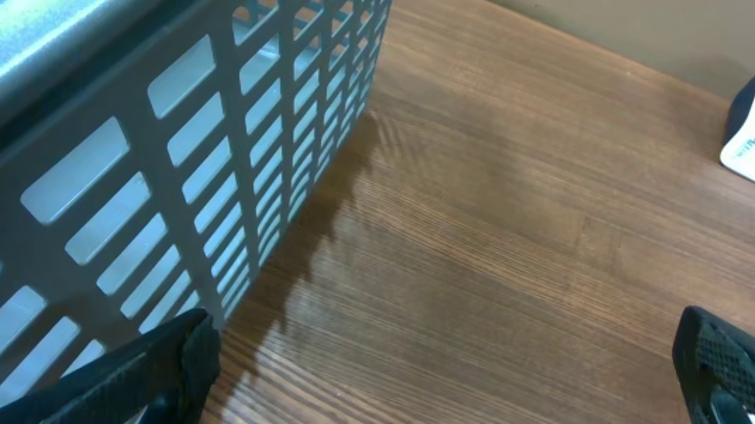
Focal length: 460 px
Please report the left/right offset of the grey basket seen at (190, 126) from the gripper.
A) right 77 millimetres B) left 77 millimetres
B

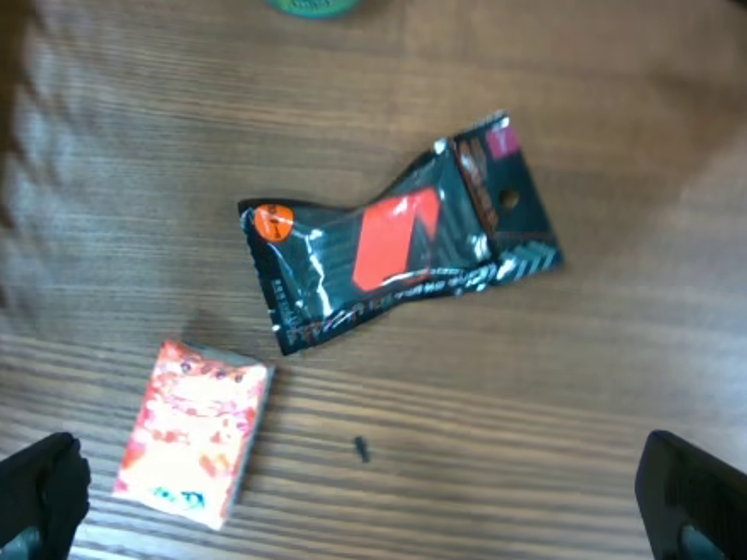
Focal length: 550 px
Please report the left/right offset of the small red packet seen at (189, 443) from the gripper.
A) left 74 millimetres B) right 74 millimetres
A

